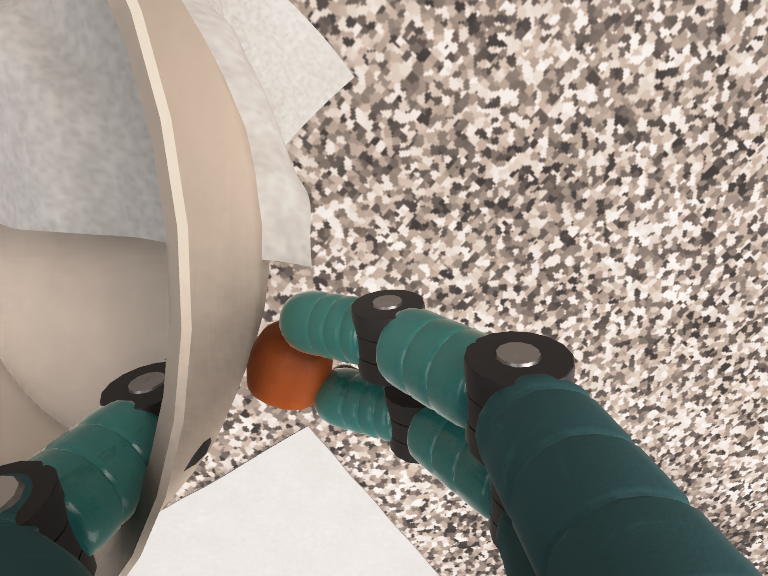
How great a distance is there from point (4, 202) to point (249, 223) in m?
0.08

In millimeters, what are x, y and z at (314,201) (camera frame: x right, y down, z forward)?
(-37, -46, 251)

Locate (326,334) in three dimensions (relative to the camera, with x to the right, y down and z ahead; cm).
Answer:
(-1.3, 1.0, 10.5)

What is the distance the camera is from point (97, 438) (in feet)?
0.28

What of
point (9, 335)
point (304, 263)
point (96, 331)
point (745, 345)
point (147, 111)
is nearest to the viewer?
point (147, 111)

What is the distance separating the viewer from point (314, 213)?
0.832 ft

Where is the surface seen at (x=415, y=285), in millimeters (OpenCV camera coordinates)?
(18, -1, 274)

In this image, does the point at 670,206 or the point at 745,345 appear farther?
the point at 745,345

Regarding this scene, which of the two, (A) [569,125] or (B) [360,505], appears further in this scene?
(B) [360,505]

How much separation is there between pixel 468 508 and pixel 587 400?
0.32m

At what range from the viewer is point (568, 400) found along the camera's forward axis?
0.06 metres

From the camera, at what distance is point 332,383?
0.12m

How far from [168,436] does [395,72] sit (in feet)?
0.67

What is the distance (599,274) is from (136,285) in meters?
0.25

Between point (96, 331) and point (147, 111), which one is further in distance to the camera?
point (96, 331)

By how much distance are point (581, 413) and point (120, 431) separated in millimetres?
80

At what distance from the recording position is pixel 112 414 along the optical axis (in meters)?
0.09

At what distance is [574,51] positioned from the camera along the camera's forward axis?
23.4 centimetres

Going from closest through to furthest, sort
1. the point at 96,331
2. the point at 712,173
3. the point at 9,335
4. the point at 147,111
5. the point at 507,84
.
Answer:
the point at 147,111 → the point at 96,331 → the point at 9,335 → the point at 507,84 → the point at 712,173

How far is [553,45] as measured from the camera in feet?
0.76

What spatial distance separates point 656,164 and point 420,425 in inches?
9.15

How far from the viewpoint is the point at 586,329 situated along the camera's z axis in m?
0.29

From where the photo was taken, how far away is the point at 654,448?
337 millimetres
